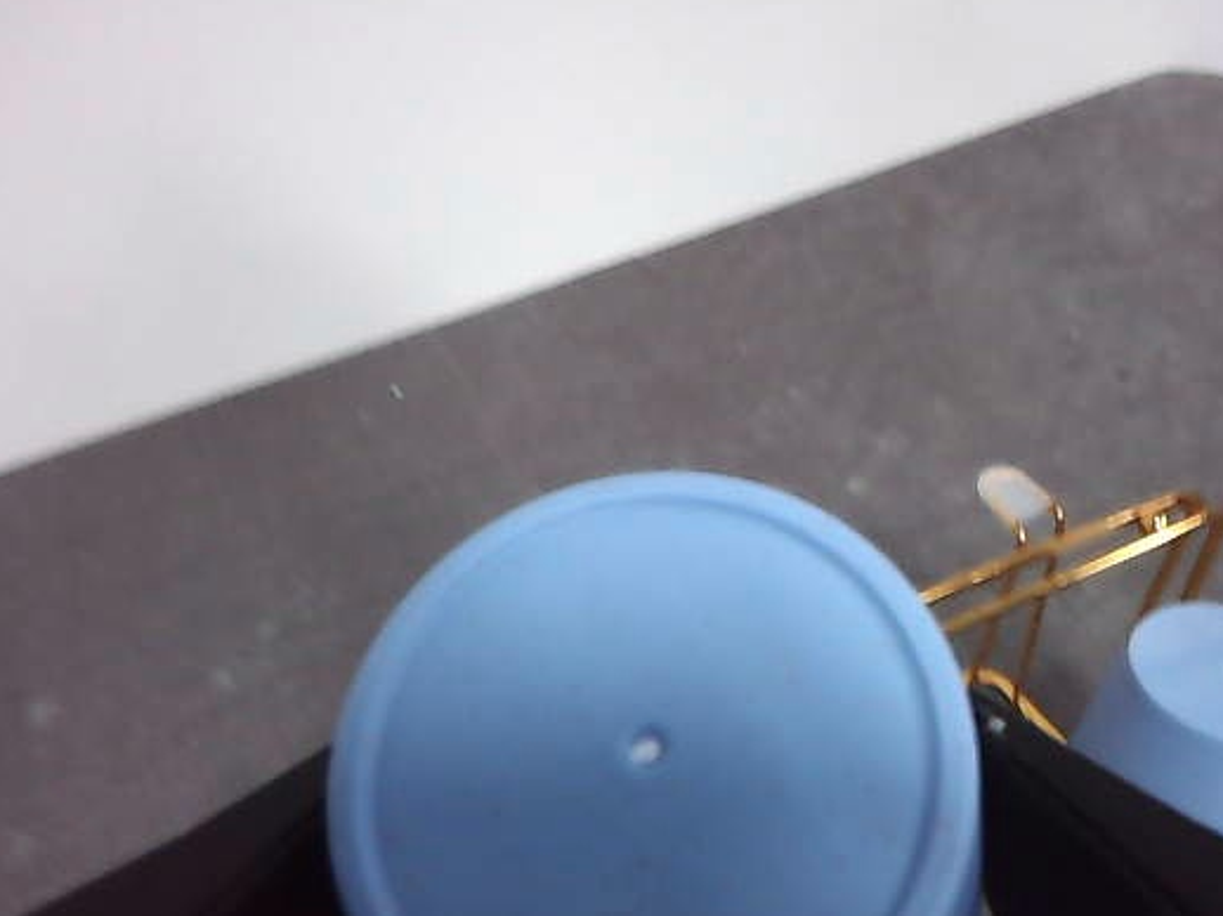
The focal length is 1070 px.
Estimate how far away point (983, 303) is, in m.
0.70
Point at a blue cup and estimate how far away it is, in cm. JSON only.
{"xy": [657, 773], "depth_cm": 9.1}
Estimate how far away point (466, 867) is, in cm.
8.9
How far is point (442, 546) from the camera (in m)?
0.57
